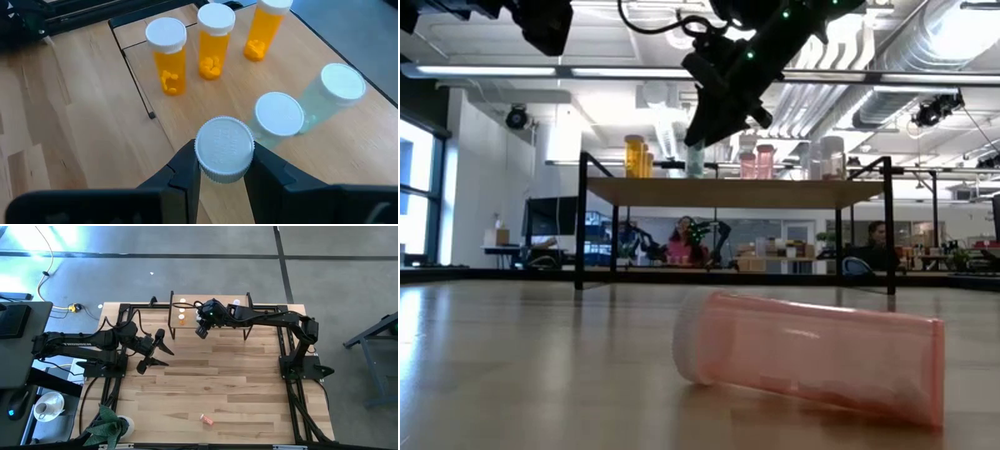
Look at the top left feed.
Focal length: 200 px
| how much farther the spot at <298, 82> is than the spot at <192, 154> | 11cm |
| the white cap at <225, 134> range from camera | 9cm |
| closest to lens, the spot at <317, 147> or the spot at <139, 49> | The spot at <317, 147> |
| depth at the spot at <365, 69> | 157cm |
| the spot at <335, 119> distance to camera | 18cm |
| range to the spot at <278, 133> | 10cm |
